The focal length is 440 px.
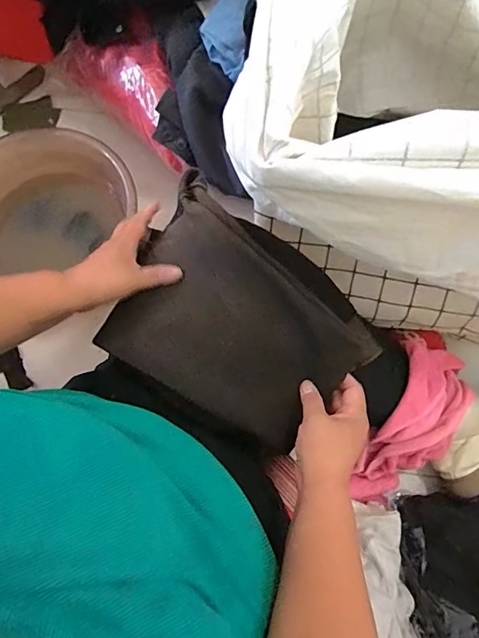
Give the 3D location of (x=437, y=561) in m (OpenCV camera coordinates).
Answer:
(0.257, 0.315, 0.579)

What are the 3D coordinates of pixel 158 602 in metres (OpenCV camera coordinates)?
(-0.049, 0.169, 0.262)

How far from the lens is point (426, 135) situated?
341mm

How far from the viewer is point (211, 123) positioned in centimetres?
67.3

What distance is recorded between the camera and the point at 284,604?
343mm

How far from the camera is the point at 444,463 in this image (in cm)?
63.5

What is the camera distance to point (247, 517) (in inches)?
15.43

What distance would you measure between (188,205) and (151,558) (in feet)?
1.206

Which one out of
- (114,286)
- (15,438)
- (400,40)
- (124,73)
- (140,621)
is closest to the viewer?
(140,621)

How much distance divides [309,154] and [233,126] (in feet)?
0.558

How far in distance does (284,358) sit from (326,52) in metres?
0.297

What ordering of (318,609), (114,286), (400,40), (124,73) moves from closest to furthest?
(318,609) < (114,286) < (400,40) < (124,73)

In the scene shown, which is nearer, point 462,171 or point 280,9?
point 462,171

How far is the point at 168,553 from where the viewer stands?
0.292 metres

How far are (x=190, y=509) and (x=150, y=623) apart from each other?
0.302 feet

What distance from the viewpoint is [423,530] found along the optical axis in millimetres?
605

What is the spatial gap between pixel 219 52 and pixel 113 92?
0.688 ft

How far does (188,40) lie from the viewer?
0.673m

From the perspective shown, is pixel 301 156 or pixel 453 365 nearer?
pixel 301 156

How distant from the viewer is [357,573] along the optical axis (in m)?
0.347

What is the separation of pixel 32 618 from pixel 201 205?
0.407 meters

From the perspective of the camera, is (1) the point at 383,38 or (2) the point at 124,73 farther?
(2) the point at 124,73

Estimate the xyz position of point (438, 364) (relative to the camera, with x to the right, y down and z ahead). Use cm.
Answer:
(27.1, 6.2, 60.8)
